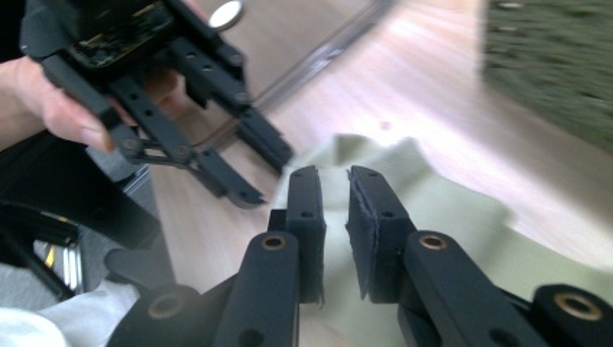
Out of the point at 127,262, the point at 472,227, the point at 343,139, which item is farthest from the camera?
the point at 127,262

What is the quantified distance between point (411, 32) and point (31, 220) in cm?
159.0

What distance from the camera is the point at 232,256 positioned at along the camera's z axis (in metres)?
0.175

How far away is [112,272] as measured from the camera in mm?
318

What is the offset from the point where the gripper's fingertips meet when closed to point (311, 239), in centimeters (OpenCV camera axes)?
(-0.8, 0.7, -4.2)

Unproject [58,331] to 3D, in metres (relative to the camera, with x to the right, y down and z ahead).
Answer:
(-0.180, 0.116, 0.227)

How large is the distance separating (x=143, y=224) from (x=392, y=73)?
1.344 feet

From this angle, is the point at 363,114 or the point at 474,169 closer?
the point at 474,169

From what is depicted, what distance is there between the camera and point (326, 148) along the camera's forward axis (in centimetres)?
17.9

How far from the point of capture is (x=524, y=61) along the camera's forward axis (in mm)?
129

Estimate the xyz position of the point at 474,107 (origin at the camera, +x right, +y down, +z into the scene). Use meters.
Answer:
(0.085, -0.033, 0.156)

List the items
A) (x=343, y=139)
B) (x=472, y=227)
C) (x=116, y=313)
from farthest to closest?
(x=116, y=313) → (x=343, y=139) → (x=472, y=227)

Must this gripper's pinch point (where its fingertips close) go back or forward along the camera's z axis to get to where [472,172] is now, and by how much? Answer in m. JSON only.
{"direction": "forward", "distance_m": 0.030}

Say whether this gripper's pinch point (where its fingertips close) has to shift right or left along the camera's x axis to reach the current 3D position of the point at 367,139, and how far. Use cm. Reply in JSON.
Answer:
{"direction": "right", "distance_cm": 2.6}

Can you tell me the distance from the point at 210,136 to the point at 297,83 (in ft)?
0.239

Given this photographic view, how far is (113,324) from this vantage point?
0.255 m

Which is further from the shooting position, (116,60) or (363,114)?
(363,114)

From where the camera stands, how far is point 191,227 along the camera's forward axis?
198 mm

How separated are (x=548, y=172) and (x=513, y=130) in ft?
0.080

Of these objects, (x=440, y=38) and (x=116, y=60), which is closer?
(x=116, y=60)

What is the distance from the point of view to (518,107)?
14.7 centimetres

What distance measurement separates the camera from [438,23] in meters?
0.192

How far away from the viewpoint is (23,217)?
1.227m

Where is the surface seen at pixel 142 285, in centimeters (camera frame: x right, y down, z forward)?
(-15.0, 10.4, 28.8)

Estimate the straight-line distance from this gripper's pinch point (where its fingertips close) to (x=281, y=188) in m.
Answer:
0.073

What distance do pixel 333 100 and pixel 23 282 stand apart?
1619mm

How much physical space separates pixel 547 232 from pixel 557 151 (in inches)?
1.44
